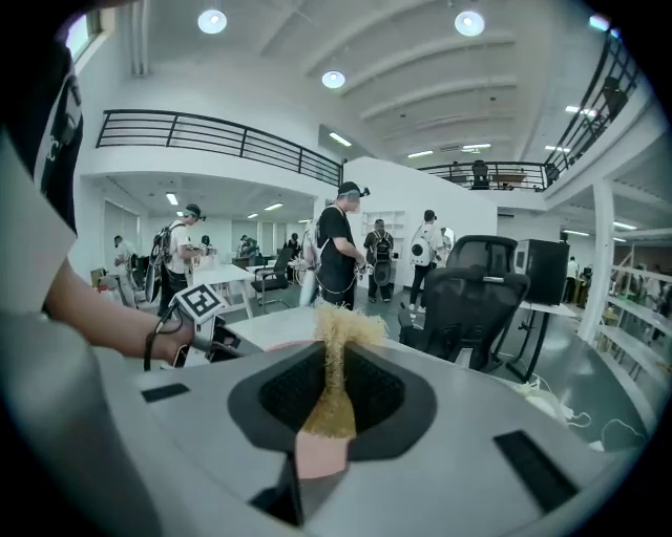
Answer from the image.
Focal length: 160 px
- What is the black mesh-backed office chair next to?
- A table with a big black box on it
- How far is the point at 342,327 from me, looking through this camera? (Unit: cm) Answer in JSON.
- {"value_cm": 11}
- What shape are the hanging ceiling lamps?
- Round
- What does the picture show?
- A fisheye view of a bright, white, high-ceilinged workspace where several people wearing backpacks and headgear stand among tables and chairs, with a bristly straw-coloured object close to the camera.
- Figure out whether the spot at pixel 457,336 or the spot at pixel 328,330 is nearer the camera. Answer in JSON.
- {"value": "spot at pixel 328,330"}
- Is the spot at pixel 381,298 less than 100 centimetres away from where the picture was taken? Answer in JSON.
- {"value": false}
